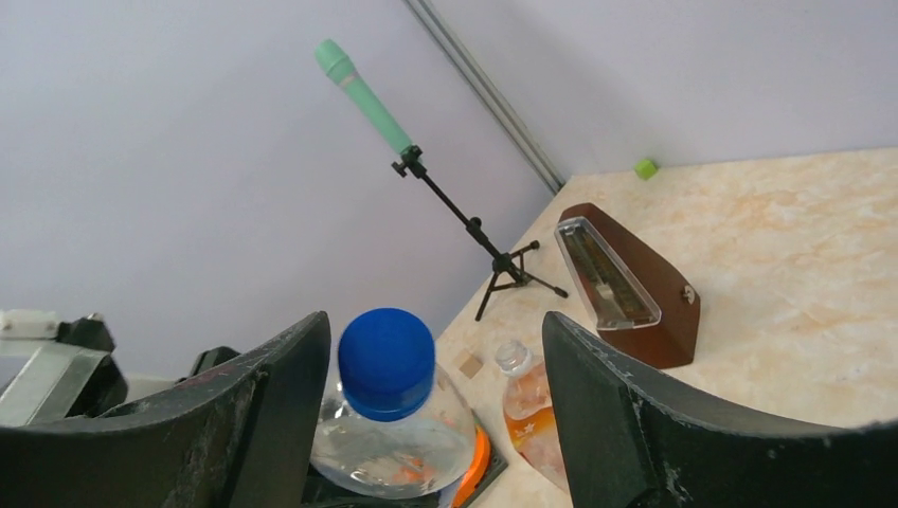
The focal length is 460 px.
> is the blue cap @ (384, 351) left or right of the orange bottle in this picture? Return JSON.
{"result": "left"}
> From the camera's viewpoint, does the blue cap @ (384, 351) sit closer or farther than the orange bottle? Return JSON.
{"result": "closer"}
